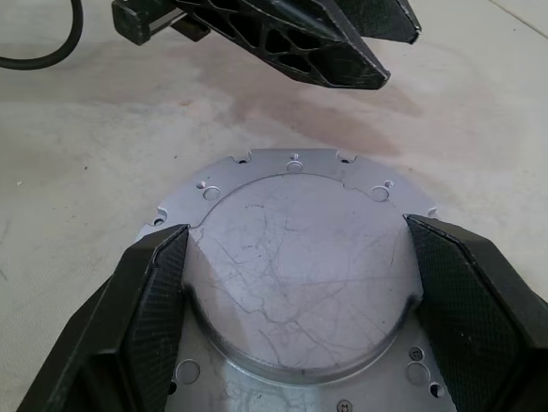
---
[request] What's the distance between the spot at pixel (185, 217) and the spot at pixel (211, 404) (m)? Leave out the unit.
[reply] 0.05
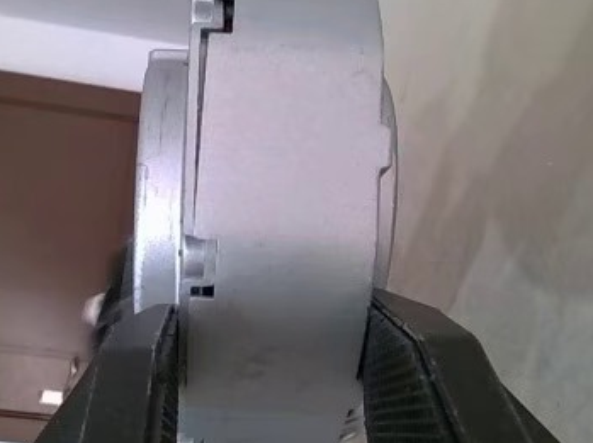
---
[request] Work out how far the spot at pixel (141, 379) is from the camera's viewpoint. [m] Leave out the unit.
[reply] 0.07
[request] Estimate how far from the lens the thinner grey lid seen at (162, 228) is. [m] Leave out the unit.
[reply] 0.10
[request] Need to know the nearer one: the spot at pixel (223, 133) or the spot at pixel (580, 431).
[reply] spot at pixel (223, 133)
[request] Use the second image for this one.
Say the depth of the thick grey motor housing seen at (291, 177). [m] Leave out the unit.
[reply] 0.09
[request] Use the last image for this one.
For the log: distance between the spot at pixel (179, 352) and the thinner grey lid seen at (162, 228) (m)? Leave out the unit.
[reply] 0.02
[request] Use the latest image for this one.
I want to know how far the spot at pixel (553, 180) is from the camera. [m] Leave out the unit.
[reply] 0.17
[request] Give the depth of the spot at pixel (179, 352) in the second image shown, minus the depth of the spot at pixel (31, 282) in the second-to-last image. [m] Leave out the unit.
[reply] -0.03
